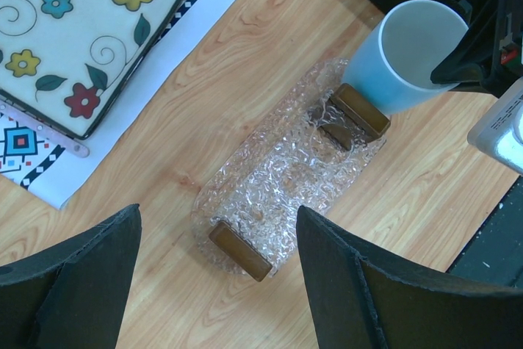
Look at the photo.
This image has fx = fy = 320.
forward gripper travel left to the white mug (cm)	20.2
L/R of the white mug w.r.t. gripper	right
